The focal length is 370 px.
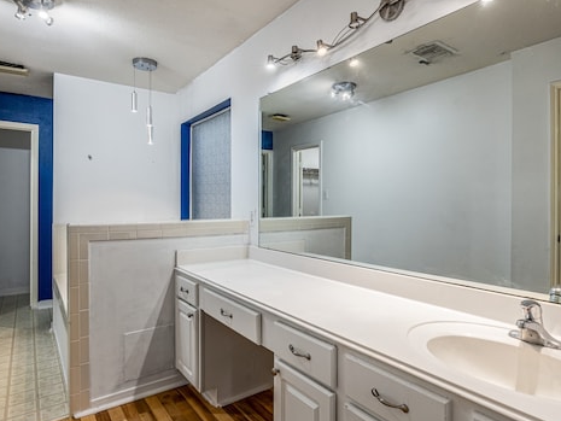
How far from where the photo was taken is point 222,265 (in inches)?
94.3

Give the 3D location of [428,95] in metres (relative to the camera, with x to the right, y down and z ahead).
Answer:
(0.64, -0.50, 1.56)

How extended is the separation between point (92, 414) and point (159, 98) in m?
2.99

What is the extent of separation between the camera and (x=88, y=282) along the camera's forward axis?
2.13 meters

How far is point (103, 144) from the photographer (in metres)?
3.68

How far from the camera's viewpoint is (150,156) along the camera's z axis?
3.93 m

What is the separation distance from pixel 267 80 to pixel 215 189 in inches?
51.4

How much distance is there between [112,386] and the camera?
225 centimetres

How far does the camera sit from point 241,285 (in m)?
1.86

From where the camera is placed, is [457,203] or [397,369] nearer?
[397,369]

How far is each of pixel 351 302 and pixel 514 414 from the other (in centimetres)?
83

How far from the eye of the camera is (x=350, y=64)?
1878 millimetres

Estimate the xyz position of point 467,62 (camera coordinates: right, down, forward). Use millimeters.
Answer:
(736, -583, 1418)

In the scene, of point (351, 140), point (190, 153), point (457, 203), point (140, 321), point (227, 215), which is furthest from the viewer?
point (190, 153)

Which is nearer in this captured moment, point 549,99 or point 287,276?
point 549,99

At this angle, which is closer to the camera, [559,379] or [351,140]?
[559,379]

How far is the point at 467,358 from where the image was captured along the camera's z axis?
1.15 meters

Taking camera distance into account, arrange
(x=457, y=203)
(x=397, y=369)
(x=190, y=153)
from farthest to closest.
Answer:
(x=190, y=153) → (x=457, y=203) → (x=397, y=369)

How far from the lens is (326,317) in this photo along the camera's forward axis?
4.35ft

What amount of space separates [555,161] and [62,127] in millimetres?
3765

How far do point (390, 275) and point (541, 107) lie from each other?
87cm

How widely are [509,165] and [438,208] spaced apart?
33 cm

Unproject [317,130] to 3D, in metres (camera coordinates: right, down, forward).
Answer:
(0.22, -0.47, 2.14)
